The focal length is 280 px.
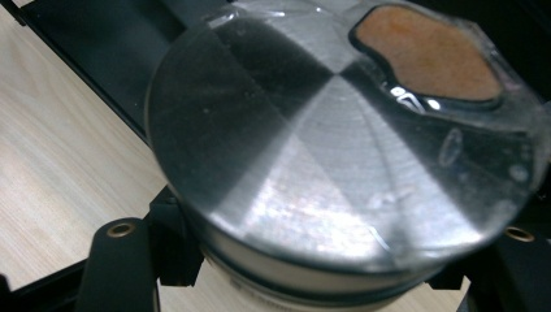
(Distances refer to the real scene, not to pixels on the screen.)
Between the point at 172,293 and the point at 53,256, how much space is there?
12.3 cm

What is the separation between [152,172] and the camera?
325 mm

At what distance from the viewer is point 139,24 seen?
34.4cm

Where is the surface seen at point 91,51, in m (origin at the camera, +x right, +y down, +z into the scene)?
(-0.212, -0.123, 0.325)

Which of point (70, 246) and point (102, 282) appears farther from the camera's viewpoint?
point (70, 246)

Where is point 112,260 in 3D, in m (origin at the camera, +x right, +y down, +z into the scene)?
(-0.037, 0.023, 0.063)

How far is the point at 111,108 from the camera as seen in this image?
317mm

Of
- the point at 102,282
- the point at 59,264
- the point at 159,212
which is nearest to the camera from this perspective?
the point at 102,282

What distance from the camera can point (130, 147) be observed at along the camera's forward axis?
1.066 feet

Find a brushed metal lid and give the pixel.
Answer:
[338,169]

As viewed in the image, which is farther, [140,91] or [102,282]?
[140,91]

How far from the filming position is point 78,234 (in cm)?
29.2

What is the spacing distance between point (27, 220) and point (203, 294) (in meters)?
0.194

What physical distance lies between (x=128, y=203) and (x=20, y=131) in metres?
0.136

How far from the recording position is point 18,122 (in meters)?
0.302

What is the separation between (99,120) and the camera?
1.060 feet

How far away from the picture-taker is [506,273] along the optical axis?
6.0cm

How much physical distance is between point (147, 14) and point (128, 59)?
0.211ft
